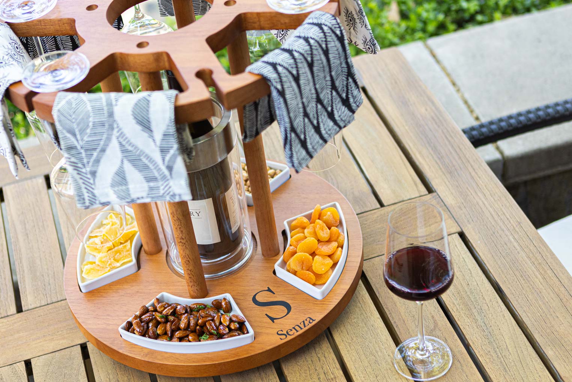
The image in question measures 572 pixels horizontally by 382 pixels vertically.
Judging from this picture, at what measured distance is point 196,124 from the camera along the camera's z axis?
1.16m

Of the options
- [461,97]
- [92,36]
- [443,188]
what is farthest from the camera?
[461,97]

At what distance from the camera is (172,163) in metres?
0.85

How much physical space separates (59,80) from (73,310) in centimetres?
46

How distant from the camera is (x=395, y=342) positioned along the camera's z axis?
1.18 metres

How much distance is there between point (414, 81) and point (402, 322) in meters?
0.75

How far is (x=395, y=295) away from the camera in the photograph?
1.10m

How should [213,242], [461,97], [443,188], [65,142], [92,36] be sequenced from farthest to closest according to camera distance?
[461,97]
[443,188]
[213,242]
[92,36]
[65,142]

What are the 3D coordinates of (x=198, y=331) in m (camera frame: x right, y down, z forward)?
(-0.15, 0.24, 1.11)

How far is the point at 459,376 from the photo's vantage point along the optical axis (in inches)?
43.4

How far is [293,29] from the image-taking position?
3.40ft

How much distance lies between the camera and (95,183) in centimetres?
87

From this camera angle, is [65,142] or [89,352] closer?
[65,142]

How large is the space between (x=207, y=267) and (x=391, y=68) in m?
0.81

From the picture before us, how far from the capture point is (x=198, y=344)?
1.08m

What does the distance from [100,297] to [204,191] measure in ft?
1.00

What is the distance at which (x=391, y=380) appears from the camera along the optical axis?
110 centimetres

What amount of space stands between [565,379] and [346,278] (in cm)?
39

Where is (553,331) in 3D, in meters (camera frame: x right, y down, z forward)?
(0.46, 0.24, 1.15)

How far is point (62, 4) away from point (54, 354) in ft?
2.03

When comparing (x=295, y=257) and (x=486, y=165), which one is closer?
(x=295, y=257)

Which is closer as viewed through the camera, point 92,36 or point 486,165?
point 92,36

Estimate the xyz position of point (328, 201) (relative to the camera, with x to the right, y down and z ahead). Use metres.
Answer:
(0.09, 0.02, 1.38)
